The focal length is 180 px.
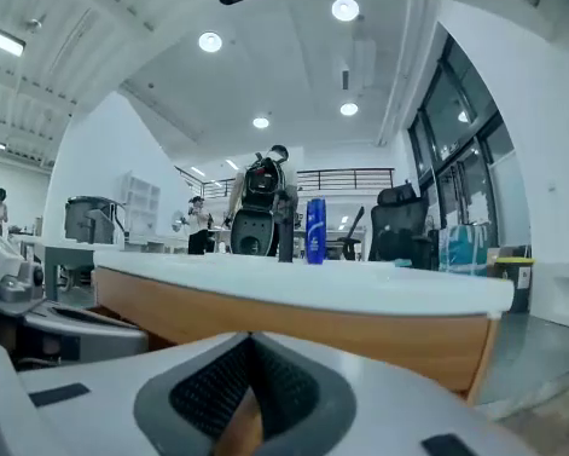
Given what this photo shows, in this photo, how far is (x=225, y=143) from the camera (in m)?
7.049

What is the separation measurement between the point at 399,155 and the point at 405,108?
4.770 feet

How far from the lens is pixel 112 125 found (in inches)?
87.95

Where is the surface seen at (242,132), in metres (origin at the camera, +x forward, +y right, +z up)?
(6.588, -1.547, 3.743)

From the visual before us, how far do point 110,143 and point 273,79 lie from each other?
14.874ft

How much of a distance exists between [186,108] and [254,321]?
743.7cm

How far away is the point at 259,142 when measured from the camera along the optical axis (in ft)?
22.675

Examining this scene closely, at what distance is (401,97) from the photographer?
13.119 feet

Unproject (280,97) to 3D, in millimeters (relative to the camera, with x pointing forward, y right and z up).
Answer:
(5193, 0, 4125)

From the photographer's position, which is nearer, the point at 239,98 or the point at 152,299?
the point at 152,299

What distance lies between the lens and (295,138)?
6637 mm

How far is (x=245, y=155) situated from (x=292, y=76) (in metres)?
3.803

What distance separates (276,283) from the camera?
0.165 meters

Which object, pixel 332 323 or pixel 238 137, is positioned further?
pixel 238 137

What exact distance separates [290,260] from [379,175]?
258.64 inches

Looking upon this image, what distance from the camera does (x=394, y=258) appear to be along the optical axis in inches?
53.07

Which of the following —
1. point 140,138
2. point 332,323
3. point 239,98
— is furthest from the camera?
point 239,98

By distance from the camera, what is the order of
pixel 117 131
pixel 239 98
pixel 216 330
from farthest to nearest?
pixel 239 98
pixel 117 131
pixel 216 330

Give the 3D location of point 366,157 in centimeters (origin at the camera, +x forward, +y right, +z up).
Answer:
(606.7, 287.5, 242.2)

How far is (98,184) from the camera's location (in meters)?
2.052

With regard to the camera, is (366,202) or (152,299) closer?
(152,299)

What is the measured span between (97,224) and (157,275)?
1.897 metres

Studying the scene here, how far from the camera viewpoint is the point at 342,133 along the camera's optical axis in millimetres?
6236
